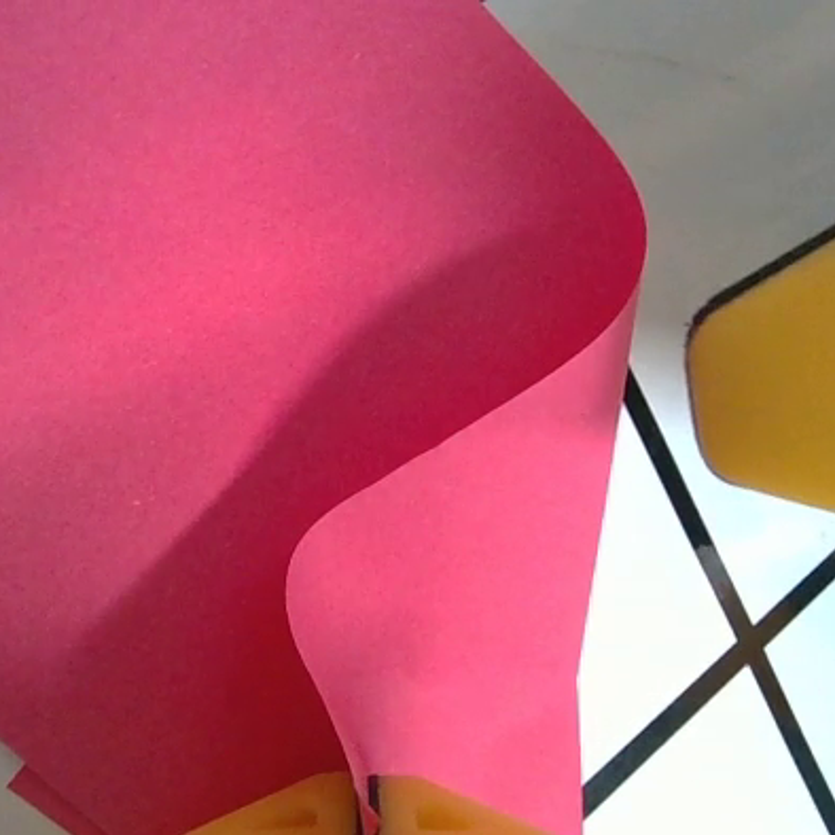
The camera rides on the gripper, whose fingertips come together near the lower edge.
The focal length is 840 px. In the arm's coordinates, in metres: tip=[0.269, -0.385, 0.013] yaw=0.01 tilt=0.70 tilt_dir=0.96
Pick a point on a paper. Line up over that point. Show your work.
Paper: at (75, 295)
Where the gripper would land: (354, 811)
Error right in the image ≈ -0.032 m
Error up in the image ≈ 0.055 m
Image right, in the arm's axes = (cos(yaw), sin(yaw)) = (cos(0.01), sin(0.01)) = (1.000, 0.010)
Image up, in the arm's axes = (-sin(yaw), cos(yaw)) = (-0.010, 1.000)
Move = error right × image right + error up × image up = -0.032 × (1.000, 0.010) + 0.055 × (-0.010, 1.000) = (-0.033, 0.055) m
Target = tip + move = (0.269, -0.385) + (-0.033, 0.055) = (0.236, -0.330) m
Length of the move = √((-0.033)² + 0.055²) = 0.064 m
Already lined up (within 0.02 m)? 0.064 ≥ 0.02, so no
